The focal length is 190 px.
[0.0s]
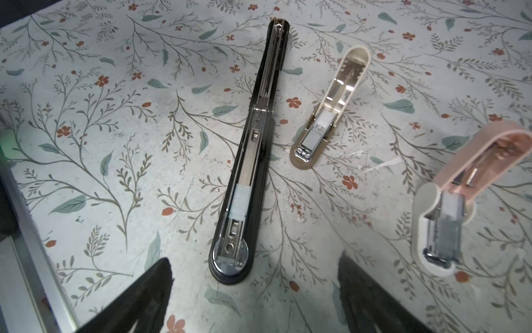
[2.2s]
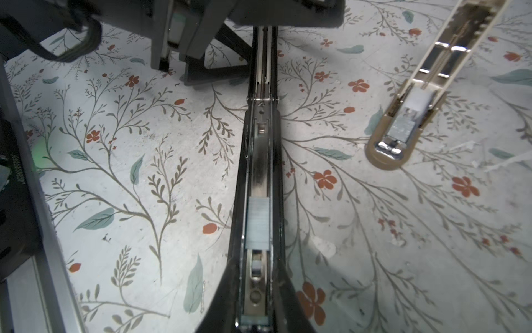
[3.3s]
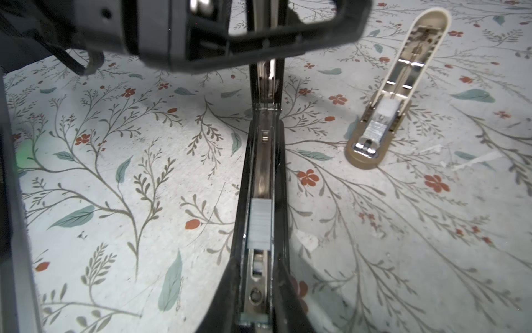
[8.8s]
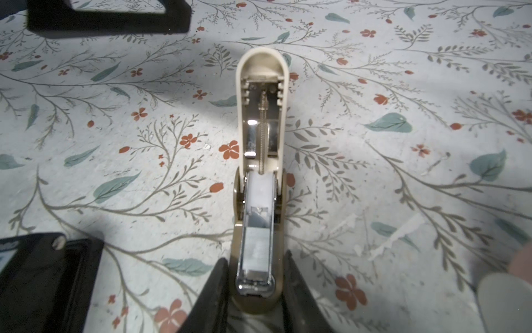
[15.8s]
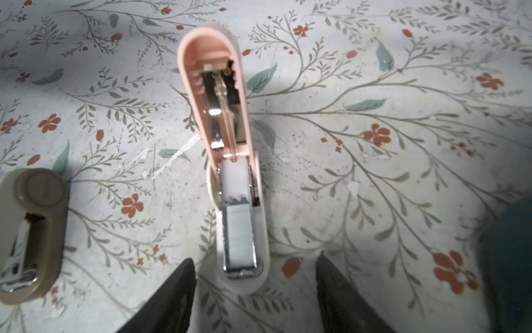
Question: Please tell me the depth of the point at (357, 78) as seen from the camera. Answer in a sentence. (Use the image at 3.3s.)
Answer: The point at (357, 78) has a depth from the camera of 0.209 meters.

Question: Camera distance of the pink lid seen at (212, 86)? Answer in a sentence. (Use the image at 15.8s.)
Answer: Measured from the camera, the pink lid seen at (212, 86) is 0.078 meters away.

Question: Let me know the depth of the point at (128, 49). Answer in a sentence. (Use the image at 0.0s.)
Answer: Relative to the camera, the point at (128, 49) sits at a depth of 0.276 meters.

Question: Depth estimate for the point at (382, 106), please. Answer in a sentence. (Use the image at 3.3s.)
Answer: From the lens, the point at (382, 106) is about 0.149 meters away.

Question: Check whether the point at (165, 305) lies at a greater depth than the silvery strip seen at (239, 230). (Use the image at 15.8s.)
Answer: No.

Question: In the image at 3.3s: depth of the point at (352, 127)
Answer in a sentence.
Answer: The distance between the lens and the point at (352, 127) is 0.169 meters.

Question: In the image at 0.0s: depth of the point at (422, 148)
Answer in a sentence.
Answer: Seen from the camera, the point at (422, 148) lies at a depth of 0.191 meters.

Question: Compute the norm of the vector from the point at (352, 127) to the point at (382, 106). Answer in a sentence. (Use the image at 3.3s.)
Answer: The actual distance between the point at (352, 127) and the point at (382, 106) is close to 0.028 meters.

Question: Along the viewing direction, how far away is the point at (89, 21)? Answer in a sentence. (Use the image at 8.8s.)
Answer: Measured from the camera, the point at (89, 21) is 0.099 meters away.

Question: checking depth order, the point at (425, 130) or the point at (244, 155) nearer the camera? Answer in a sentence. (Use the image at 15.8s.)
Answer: Between the point at (425, 130) and the point at (244, 155), the lens is nearest to the point at (244, 155).

